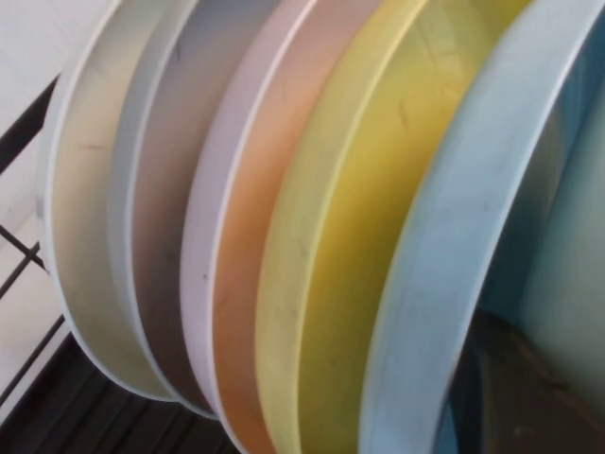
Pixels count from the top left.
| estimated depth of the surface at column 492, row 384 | 9cm |
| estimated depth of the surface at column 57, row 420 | 36cm |
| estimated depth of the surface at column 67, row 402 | 37cm |
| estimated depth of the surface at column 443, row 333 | 9cm |
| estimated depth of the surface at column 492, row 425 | 7cm |
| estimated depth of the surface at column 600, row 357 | 9cm |
